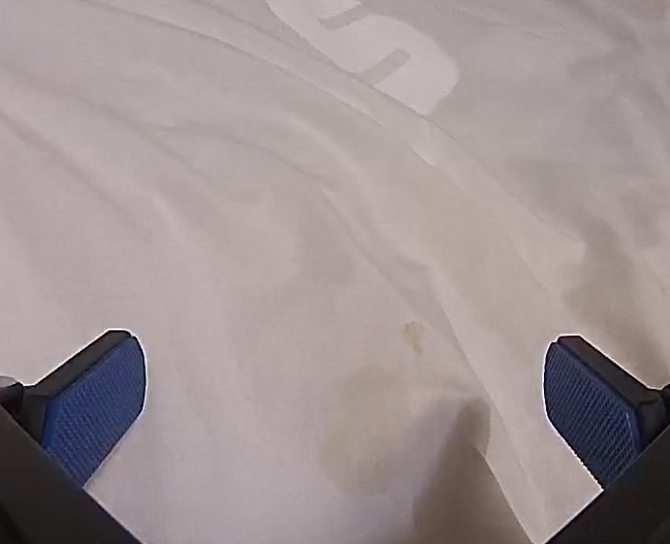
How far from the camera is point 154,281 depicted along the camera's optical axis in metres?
0.200

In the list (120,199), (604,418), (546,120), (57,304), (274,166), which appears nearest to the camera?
(604,418)

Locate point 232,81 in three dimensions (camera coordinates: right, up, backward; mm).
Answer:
(-36, 67, -267)

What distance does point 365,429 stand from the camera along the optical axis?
0.196 metres

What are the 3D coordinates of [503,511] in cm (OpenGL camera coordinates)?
(4.3, -6.4, -19.3)

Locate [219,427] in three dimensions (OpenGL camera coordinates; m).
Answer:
(-0.027, -0.038, -0.182)

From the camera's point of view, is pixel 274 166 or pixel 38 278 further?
pixel 274 166

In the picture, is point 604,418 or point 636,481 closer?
point 636,481

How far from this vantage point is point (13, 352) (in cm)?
17.1

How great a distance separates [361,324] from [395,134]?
99mm

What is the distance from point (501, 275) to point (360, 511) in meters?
0.103

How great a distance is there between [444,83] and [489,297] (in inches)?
5.13

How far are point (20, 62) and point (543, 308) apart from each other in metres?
0.192

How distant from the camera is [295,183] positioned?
0.243 meters

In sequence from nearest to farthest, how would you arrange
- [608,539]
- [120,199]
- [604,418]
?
1. [608,539]
2. [604,418]
3. [120,199]

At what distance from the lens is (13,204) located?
197 mm

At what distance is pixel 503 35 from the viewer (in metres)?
0.390

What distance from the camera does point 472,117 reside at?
1.062 ft

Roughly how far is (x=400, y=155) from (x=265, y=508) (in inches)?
5.80

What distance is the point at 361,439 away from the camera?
195mm

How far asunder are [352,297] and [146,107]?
0.303 feet

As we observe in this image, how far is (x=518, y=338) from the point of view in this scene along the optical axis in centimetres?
23.7

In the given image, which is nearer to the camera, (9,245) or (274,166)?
(9,245)
